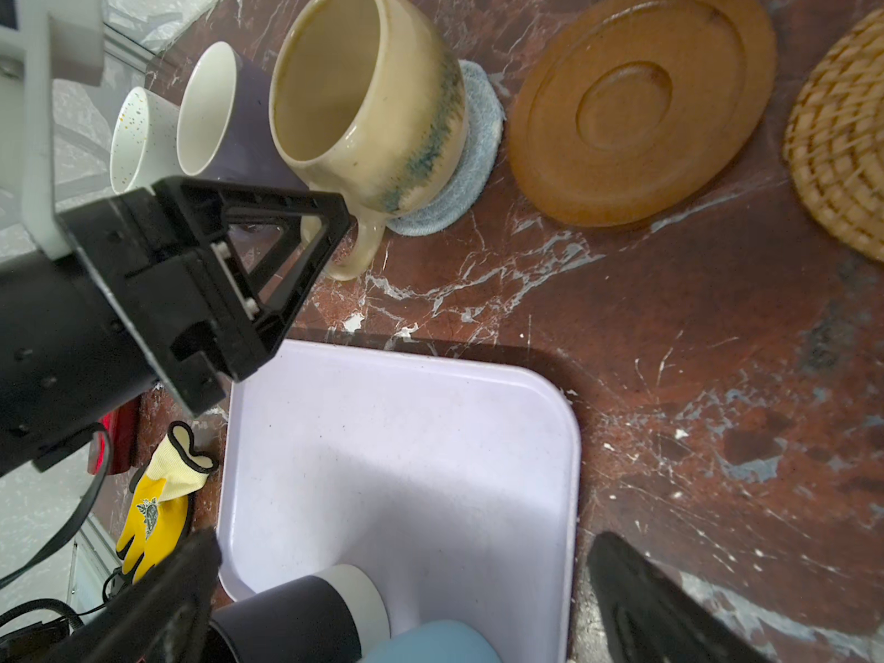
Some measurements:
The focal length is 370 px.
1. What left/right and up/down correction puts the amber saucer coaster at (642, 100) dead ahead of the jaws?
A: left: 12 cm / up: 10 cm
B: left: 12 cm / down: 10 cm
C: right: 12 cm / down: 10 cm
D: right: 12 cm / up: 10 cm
D
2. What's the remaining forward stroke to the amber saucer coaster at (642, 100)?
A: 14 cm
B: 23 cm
A
